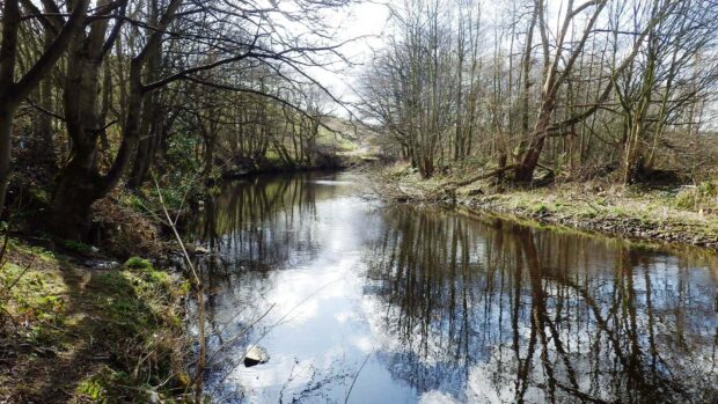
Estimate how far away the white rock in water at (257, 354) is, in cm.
633.0
